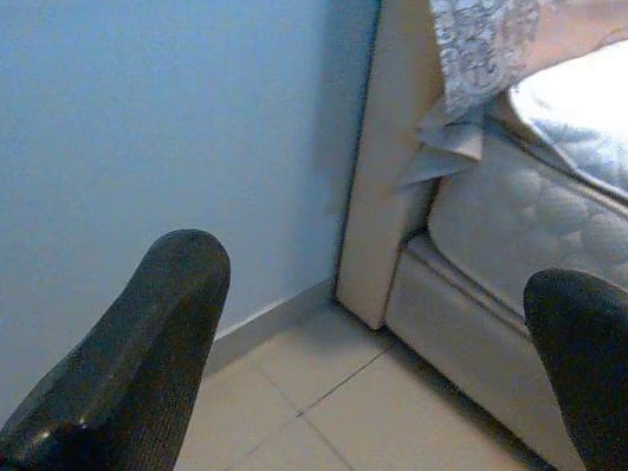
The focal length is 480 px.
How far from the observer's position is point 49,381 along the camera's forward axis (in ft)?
0.203

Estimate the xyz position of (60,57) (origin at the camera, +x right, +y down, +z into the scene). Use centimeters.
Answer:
(-24.0, -16.9, 47.2)

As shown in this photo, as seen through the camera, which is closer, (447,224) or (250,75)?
(250,75)

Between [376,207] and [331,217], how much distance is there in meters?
0.102

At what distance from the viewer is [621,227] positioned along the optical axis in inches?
23.98

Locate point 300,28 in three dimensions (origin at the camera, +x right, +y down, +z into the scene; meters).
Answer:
(-0.017, -0.271, 0.641)

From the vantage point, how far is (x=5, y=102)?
1.516 ft

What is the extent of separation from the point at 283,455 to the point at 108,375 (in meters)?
0.839

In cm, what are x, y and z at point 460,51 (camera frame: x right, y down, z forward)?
(18.1, -22.6, 59.0)

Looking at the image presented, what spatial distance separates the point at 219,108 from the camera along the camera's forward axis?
2.061 ft

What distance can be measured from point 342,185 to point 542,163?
1.166 ft

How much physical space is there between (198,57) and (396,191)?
39.0cm

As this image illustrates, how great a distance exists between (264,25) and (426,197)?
1.273 feet

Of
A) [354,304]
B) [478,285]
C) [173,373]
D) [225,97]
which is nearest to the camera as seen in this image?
[173,373]

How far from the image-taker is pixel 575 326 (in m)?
0.083

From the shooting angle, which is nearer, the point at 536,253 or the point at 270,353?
the point at 536,253

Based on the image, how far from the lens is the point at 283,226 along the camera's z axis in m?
0.845

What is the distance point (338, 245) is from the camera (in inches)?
39.28

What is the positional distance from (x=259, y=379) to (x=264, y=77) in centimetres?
54.7

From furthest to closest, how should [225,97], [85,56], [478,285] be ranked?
[478,285]
[225,97]
[85,56]

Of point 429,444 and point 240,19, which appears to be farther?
point 429,444

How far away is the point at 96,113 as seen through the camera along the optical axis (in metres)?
0.525

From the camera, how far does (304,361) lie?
0.950 meters
